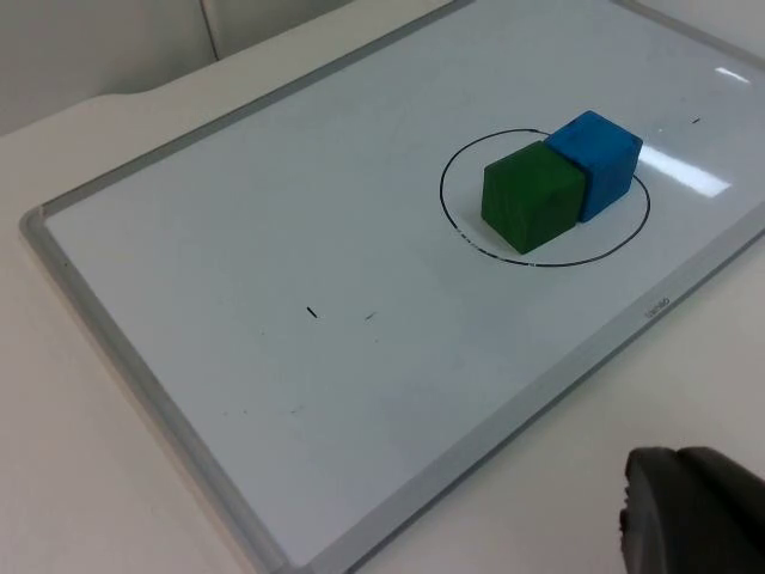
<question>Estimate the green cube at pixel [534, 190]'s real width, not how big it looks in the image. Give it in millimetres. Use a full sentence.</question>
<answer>Measured across, the green cube at pixel [534, 190] comes to 73 millimetres.</answer>
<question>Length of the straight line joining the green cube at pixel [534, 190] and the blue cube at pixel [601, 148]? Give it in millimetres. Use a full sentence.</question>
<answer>The distance of the green cube at pixel [534, 190] from the blue cube at pixel [601, 148] is about 63 millimetres.</answer>
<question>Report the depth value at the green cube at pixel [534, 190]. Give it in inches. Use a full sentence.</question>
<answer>The green cube at pixel [534, 190] sits 19 inches from the camera.</answer>
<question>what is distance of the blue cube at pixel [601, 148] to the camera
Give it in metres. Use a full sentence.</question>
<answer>The blue cube at pixel [601, 148] is at a depth of 0.51 metres.</answer>
